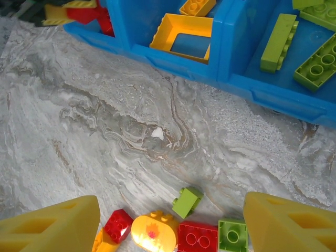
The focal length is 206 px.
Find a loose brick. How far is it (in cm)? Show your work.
Location: (196, 233)
Edges: (178, 236), (217, 236)
Span in the image = 217 - 178 = 39 px
Physical span ≈ 4.7 cm
Distance = focal length · physical span / span in the image = 206 · 4.7 / 39 = 24.8 cm
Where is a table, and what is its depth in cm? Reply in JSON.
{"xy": [105, 120], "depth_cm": 36.1}
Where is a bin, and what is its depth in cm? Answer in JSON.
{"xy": [179, 61], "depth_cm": 26.6}
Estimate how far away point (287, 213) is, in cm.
7.0
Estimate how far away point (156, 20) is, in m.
0.31
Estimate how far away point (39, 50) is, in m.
0.48
